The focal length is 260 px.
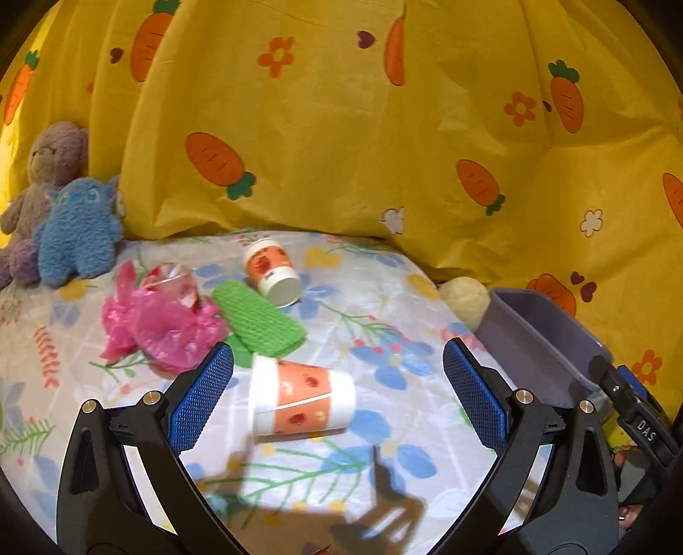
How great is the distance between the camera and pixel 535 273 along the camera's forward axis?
498 mm

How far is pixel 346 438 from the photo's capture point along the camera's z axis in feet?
0.65

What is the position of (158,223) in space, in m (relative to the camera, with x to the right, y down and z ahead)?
(-0.307, -0.082, 0.363)

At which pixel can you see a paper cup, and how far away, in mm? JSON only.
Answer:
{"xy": [301, 399], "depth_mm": 170}

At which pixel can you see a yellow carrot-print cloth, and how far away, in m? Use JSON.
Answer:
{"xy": [342, 128], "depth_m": 0.357}

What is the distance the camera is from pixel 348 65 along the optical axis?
29.5 cm

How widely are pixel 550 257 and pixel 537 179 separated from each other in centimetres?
19.6

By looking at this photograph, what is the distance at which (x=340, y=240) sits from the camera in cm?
49.9

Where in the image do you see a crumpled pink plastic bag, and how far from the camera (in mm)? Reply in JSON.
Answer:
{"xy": [162, 325], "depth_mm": 189}

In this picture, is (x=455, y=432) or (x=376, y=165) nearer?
(x=455, y=432)

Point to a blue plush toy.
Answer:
(75, 233)

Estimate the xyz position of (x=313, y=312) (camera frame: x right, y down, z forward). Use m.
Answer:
(-0.033, 0.054, 0.344)

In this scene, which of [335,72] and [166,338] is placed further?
[335,72]

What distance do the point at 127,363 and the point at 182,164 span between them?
1.151 ft

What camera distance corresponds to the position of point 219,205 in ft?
1.54

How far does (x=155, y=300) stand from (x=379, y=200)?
0.37 metres

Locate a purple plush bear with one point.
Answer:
[49, 167]

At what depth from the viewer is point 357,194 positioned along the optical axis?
1.407 ft

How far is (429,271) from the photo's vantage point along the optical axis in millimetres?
592

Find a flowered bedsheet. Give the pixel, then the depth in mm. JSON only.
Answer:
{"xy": [384, 299], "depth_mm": 382}

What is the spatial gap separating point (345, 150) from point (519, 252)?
1.682 ft

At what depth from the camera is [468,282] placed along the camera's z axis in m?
0.49

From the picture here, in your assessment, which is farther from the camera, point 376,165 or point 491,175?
point 491,175
